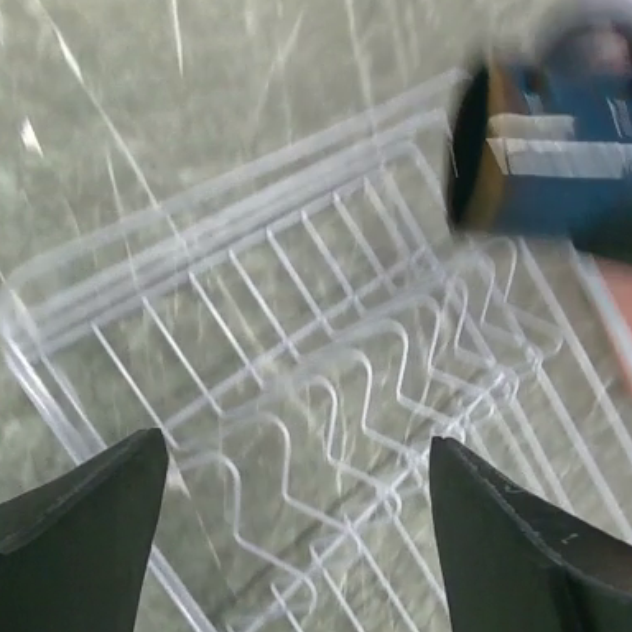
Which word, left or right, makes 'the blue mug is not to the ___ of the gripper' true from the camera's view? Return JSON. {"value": "left"}
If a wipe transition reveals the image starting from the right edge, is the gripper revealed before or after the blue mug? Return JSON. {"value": "after"}
